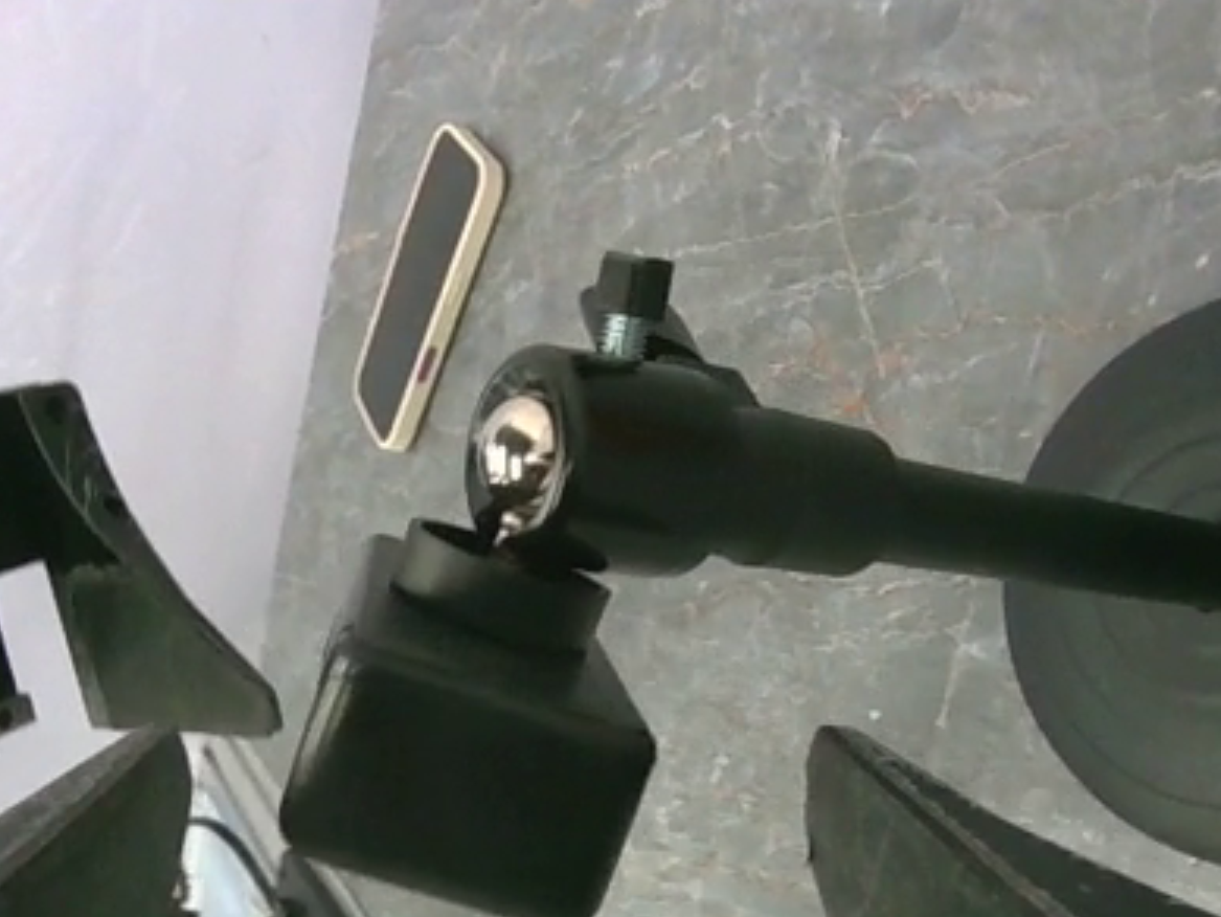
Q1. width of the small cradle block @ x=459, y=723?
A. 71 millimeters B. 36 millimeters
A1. B

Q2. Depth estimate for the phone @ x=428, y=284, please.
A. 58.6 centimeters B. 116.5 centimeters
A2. A

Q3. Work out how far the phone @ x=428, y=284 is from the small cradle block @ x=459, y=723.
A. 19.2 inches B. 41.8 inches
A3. A

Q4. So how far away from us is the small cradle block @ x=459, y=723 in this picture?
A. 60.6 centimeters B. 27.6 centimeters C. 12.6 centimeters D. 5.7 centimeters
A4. C

